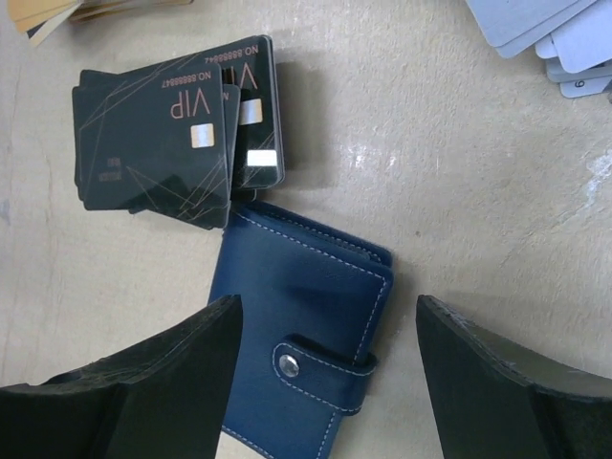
- Find the distance between the surface at [352, 230] and the camera.
[1] 10.2 centimetres [2] 16.8 centimetres
- 2
- Tell me the distance from the viewpoint to the surface at [296, 72].
[1] 41.0 centimetres [2] 17.2 centimetres [3] 26.5 centimetres [4] 63.3 centimetres
- 2
- Is the surface at [28, 126] or the surface at [593, 106] the nearer one?
[1] the surface at [28, 126] [2] the surface at [593, 106]
- 2
- From where this photo was taken, how far away is the surface at [356, 82]?
[1] 16.0 centimetres [2] 4.0 centimetres [3] 8.0 centimetres [4] 2.0 centimetres
- 1
- How do the surface at [329, 78] and the surface at [603, 206] compare, which is closer to the camera?
[1] the surface at [329, 78] [2] the surface at [603, 206]
- 2
- Can you measure the surface at [28, 126] to the surface at [603, 206]?
[1] 16.6 centimetres [2] 30.3 centimetres [3] 9.0 centimetres
- 2
- Measure the straight-line distance from the surface at [352, 230] to the surface at [329, 78].
[1] 11.9 centimetres [2] 6.1 centimetres [3] 23.2 centimetres
- 2
